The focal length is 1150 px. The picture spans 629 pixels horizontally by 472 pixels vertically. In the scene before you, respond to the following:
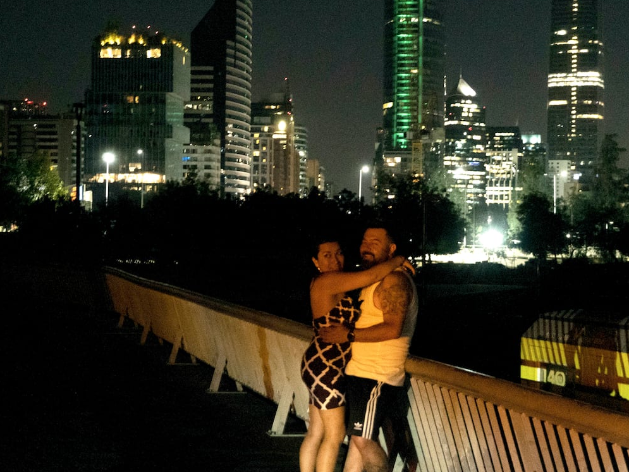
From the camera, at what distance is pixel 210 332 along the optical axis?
15237 millimetres

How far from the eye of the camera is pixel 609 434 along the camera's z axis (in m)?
5.63

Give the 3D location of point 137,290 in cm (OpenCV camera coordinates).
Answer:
(-338, 103, 2199)

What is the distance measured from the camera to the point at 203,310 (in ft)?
50.9

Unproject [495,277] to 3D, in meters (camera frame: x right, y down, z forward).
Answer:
(9.98, 2.28, 63.93)

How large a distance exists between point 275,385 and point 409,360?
418 centimetres

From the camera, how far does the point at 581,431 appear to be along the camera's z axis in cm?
591

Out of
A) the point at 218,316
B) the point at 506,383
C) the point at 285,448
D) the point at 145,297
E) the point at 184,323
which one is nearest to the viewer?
the point at 506,383

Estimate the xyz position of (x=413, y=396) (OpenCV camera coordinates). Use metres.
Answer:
(0.69, 1.12, 8.09)

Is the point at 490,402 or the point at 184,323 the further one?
the point at 184,323

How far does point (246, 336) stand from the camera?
13007 mm

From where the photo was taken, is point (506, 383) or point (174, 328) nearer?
point (506, 383)

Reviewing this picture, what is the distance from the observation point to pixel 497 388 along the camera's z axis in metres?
6.75

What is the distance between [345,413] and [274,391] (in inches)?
192

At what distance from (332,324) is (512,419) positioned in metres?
1.24

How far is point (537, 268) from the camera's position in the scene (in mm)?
69301

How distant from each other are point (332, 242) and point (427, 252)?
60.4 metres

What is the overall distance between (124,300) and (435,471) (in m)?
16.8

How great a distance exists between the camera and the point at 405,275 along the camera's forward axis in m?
7.09

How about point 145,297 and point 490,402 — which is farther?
point 145,297

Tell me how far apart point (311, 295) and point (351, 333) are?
35 centimetres

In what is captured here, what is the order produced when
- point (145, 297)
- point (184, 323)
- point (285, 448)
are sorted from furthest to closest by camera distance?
1. point (145, 297)
2. point (184, 323)
3. point (285, 448)

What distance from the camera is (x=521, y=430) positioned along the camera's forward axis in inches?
260
